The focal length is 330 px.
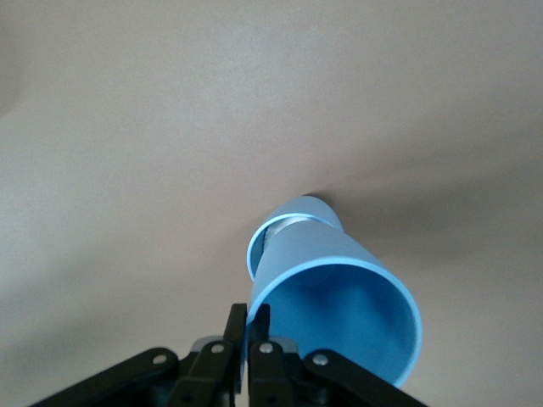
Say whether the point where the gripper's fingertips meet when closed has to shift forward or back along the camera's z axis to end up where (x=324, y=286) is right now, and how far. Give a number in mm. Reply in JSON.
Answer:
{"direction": "forward", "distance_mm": 79}

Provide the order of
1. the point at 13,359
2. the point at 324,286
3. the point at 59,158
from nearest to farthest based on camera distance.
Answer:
the point at 324,286, the point at 59,158, the point at 13,359

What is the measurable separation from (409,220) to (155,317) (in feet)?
1.067

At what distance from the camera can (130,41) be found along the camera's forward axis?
0.323m

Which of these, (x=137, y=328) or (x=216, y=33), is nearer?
(x=216, y=33)

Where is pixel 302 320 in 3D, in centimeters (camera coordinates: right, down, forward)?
(1.9, 7.6, 21.6)

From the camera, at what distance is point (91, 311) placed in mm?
431

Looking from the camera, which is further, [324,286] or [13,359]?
[13,359]

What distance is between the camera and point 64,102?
0.352 m

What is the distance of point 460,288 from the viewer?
33.9 centimetres

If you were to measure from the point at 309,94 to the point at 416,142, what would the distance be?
0.109 meters

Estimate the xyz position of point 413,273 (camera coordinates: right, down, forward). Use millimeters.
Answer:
(147, 72, 343)

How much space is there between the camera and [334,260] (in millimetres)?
131

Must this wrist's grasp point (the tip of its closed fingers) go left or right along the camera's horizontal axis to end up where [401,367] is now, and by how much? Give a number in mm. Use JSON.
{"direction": "right", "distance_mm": 67}

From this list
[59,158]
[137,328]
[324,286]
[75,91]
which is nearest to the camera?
[324,286]

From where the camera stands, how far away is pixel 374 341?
0.556ft

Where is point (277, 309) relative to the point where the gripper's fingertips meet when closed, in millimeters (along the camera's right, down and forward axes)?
(13, 10, 54)

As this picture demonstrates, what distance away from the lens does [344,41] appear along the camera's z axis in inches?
11.48

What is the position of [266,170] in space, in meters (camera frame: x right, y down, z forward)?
(-0.007, -0.036, 0.337)

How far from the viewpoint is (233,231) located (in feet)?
1.189

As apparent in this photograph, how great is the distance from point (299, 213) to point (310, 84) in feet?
0.429

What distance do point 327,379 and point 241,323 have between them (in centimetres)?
5.0

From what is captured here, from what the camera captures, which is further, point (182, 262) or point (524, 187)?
point (182, 262)

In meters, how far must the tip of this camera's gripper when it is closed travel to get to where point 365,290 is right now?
0.074

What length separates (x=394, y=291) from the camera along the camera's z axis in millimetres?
155

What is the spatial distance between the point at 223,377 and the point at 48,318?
0.465m

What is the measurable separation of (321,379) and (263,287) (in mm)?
48
